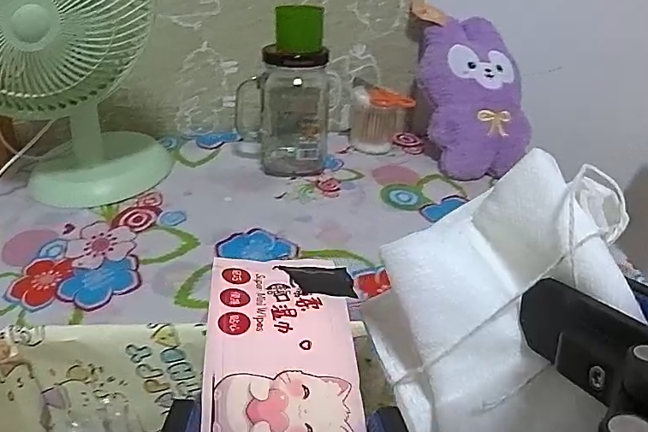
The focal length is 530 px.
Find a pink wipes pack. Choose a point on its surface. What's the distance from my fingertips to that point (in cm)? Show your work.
Where the fingertips would meet: at (280, 417), depth ≈ 13.1 cm
Pink wipes pack: at (282, 417), depth ≈ 12.0 cm
Ahead = object depth − fingertip depth = 12.0 − 13.1 = -1.1 cm
Right of the fingertips ≈ 0.1 cm
Down from the fingertips ≈ -0.3 cm
Distance = √(ahead² + right² + down²) = √((-1.1)² + 0.1² + (-0.3)²) = 1.1 cm
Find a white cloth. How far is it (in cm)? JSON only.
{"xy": [487, 410], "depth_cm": 11.9}
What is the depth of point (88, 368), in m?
0.25
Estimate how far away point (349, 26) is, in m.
0.61
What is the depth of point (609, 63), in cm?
65.3
